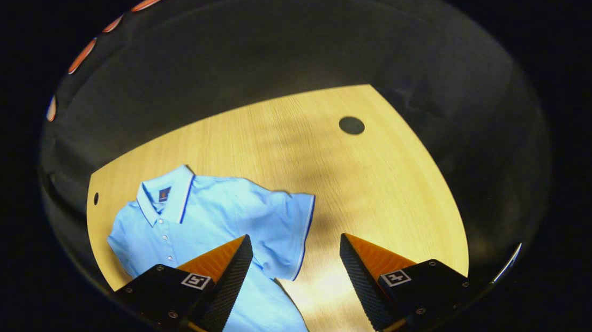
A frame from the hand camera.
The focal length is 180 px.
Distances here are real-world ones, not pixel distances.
The spot at [319, 194] lies at a distance from the spot at [347, 149] of about 11.7cm.
Between the spot at [170, 133] and the spot at [236, 209], the distance is 32.8cm.
Looking at the spot at [232, 81] and the spot at [170, 133], what sits nearer the lens is the spot at [232, 81].
The depth of the spot at [236, 209] is 26.0cm.
The camera depth at the spot at [242, 118] is 38.1cm.
The distance from the spot at [254, 177] to the spot at [232, 81] is 22.8cm.
The spot at [254, 177] has a depth from the camera of 29.3cm.
In camera coordinates, the spot at [347, 149] has a depth of 31.6cm.
